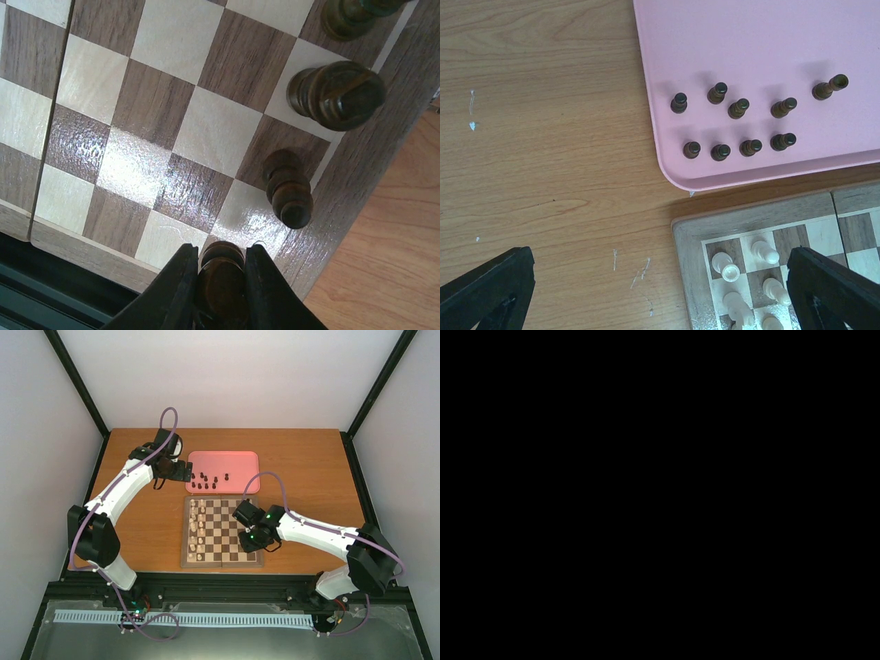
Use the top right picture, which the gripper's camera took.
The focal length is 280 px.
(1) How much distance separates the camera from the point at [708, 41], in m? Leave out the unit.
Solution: 0.271
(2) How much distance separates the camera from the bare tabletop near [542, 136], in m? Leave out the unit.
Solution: 0.262
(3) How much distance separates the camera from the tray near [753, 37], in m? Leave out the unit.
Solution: 0.272
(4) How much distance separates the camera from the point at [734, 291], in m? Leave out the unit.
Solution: 0.231
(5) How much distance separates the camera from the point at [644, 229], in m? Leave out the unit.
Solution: 0.258
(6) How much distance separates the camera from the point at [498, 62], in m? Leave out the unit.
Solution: 0.266
